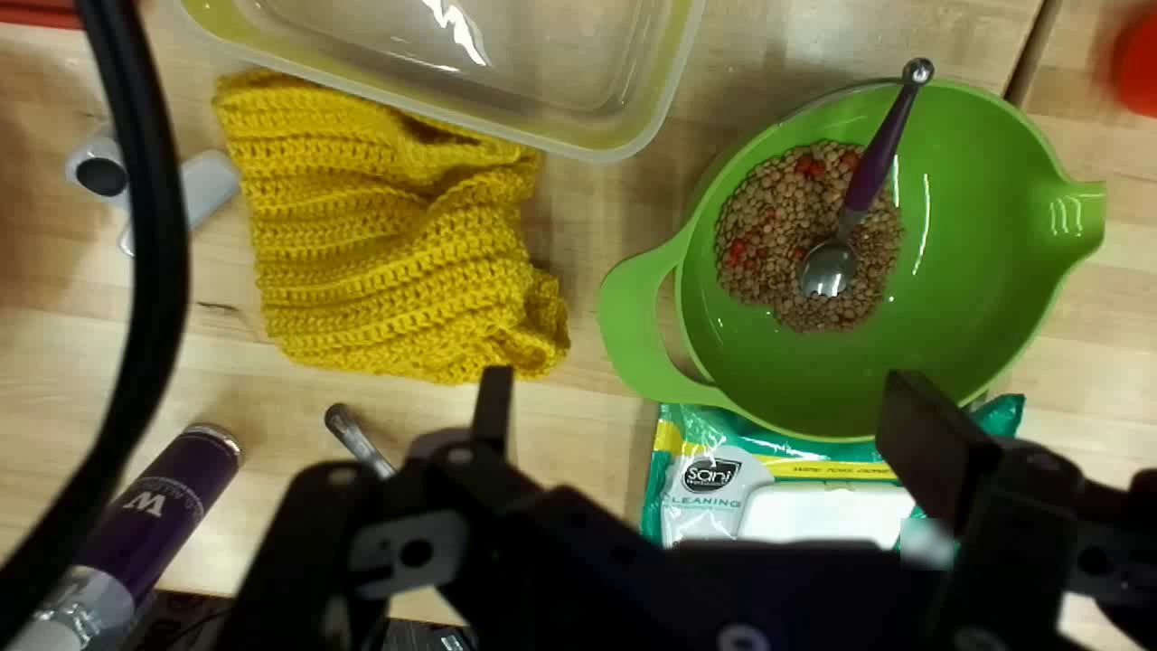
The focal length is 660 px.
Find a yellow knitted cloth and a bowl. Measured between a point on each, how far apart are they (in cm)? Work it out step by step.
Yellow knitted cloth: at (388, 243), depth ~ 34.3 cm
Bowl: at (980, 234), depth ~ 35.8 cm
Gap in the image plane ~ 31.5 cm
Depth gap = 35.8 - 34.3 = 1.5 cm
Distance = sqrt(gap in the image plane**2 + depth gap**2) = sqrt(31.5**2 + 1.5**2) = 31.5 cm
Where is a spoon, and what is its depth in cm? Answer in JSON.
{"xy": [874, 168], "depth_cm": 31.5}
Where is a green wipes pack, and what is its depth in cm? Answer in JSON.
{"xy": [785, 502], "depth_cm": 43.1}
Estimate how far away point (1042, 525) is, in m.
0.093
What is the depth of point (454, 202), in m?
0.338
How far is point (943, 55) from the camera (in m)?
0.363
